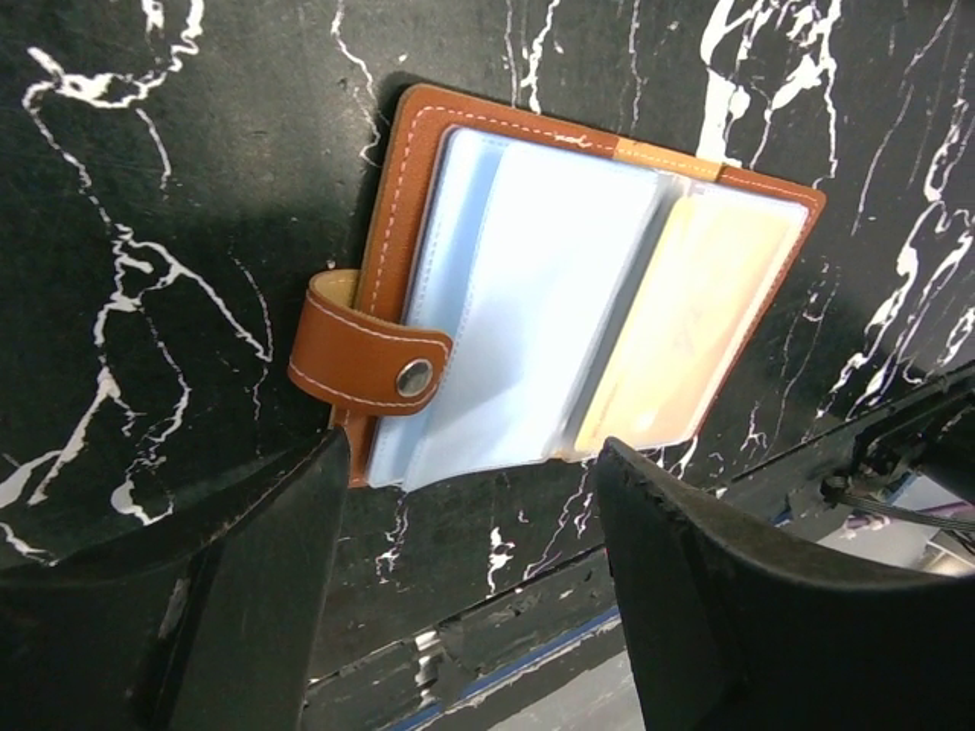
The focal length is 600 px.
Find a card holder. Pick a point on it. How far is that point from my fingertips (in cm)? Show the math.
Where the fingertips would meet: at (469, 445), depth ≈ 14.9 cm
Card holder: at (546, 247), depth ≈ 14.4 cm
Forward = object depth - fingertip depth = 14.4 - 14.9 = -0.5 cm
Right of the fingertips ≈ 1.9 cm
Down from the fingertips ≈ -4.8 cm
Straight-line distance = sqrt(forward^2 + right^2 + down^2) = sqrt((-0.5)^2 + 1.9^2 + (-4.8)^2) = 5.2 cm
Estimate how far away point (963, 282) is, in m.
0.311
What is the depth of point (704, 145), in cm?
16.6
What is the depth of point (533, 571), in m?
0.254
